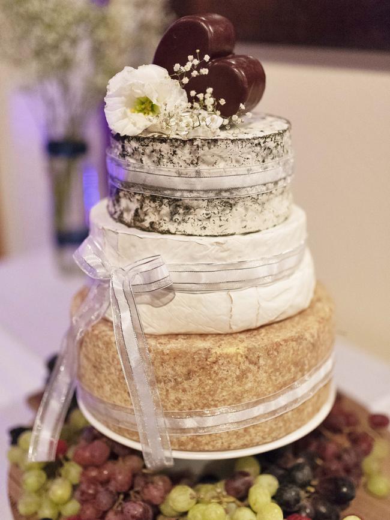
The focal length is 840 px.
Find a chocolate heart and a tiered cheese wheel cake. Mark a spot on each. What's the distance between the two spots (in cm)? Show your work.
Chocolate heart: at (220, 65), depth ≈ 61.7 cm
Tiered cheese wheel cake: at (199, 245), depth ≈ 61.3 cm
Gap in the image plane ≈ 13.3 cm
Depth gap = 61.7 - 61.3 = 0.4 cm
Distance = √(gap in the image plane² + depth gap²) = √(13.3² + 0.4²) = 13.3 cm
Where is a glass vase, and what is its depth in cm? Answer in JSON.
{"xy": [68, 199], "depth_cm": 113.6}
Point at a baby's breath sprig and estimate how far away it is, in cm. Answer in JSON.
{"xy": [200, 102], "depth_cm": 62.2}
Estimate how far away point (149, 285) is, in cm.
61.7
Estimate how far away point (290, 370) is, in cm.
64.0
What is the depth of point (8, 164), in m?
1.47
